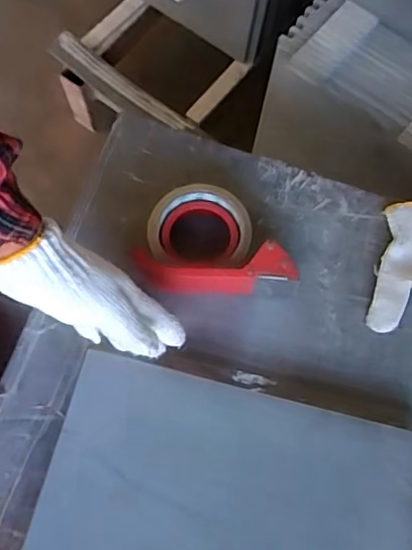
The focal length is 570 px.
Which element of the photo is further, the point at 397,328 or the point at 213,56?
the point at 213,56

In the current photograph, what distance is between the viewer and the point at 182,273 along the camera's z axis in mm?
503

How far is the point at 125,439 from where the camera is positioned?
0.484m

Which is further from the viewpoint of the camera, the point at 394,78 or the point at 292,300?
the point at 394,78

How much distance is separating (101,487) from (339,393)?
224 mm

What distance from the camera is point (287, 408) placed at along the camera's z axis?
0.485 metres

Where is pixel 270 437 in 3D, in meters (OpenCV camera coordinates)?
(0.055, 0.138, 0.476)

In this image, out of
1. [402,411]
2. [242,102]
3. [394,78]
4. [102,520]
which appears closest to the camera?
[102,520]

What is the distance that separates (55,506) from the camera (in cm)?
46.5

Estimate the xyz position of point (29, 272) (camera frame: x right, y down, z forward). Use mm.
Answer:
(-109, -1, 366)

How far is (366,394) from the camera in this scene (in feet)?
1.694

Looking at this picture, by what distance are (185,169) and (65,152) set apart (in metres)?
0.788

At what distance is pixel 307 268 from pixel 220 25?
2.540 ft

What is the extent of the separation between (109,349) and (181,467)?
0.399 ft

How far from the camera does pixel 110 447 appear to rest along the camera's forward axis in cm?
48.2

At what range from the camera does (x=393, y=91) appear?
2.592 feet

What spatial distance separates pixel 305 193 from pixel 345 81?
300 millimetres

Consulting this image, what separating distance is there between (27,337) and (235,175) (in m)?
0.261

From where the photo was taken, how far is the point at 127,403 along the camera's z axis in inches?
19.38

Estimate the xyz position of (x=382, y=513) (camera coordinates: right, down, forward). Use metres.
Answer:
(0.146, 0.198, 0.457)

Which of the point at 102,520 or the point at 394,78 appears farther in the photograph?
the point at 394,78

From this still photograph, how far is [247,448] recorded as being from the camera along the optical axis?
475 mm

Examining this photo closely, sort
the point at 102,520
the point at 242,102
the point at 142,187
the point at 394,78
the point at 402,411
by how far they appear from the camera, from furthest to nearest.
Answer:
the point at 242,102
the point at 394,78
the point at 142,187
the point at 402,411
the point at 102,520
